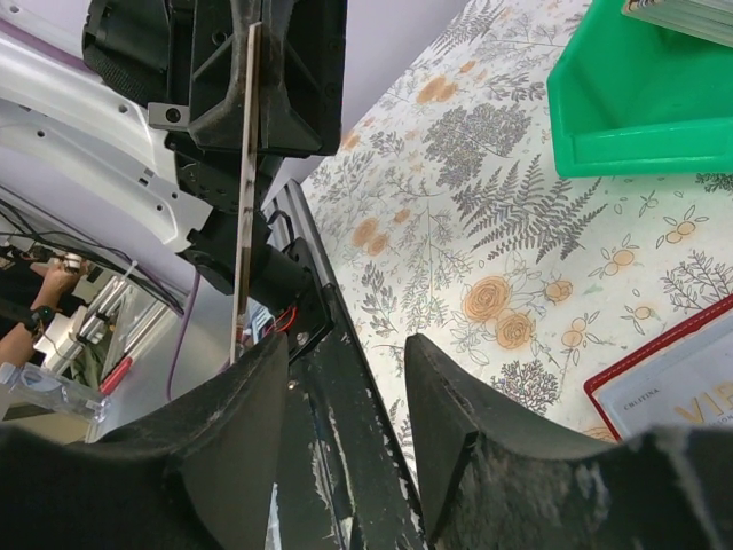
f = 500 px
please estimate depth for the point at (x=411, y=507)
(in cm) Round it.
about 32 cm

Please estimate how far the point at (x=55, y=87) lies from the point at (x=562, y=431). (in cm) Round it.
about 37 cm

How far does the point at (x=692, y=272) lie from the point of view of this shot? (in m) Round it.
about 0.28 m

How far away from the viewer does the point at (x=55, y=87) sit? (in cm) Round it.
about 32 cm

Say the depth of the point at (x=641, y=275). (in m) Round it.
about 0.30 m

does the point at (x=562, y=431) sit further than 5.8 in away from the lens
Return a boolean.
false

